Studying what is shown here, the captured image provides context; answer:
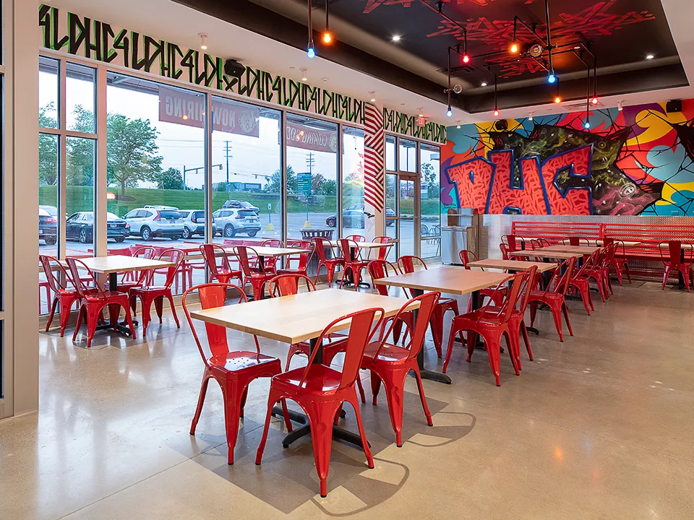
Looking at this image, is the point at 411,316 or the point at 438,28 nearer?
the point at 411,316

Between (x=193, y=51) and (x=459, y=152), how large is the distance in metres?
8.35

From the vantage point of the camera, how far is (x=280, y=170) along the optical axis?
32.6 ft

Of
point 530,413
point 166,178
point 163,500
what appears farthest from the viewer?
point 166,178

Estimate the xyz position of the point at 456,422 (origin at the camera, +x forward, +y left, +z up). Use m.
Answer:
(3.56, -0.73, -1.09)

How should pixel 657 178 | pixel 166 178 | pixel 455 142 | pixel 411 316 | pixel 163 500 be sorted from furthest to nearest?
pixel 455 142
pixel 657 178
pixel 166 178
pixel 411 316
pixel 163 500

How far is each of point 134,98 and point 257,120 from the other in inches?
92.9

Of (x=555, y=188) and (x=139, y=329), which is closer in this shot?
(x=139, y=329)

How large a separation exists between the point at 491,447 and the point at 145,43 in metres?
6.87

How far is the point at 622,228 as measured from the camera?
11778mm

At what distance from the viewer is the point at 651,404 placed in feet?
12.9

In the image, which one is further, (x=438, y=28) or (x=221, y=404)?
(x=438, y=28)

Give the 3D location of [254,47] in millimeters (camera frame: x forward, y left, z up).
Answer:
(7837, 1356, 3111)

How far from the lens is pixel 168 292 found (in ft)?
21.0

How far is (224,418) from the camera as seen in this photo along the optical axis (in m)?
3.61

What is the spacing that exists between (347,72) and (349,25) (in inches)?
35.5

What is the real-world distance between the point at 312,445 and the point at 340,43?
24.0 feet

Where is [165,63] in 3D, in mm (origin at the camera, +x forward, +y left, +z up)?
(7634, 2572, 2790)

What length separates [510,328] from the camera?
15.2ft

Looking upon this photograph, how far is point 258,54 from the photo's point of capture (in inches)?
322

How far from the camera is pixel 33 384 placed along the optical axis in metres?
3.73

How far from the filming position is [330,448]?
2706 millimetres

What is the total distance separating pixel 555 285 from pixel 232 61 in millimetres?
5894
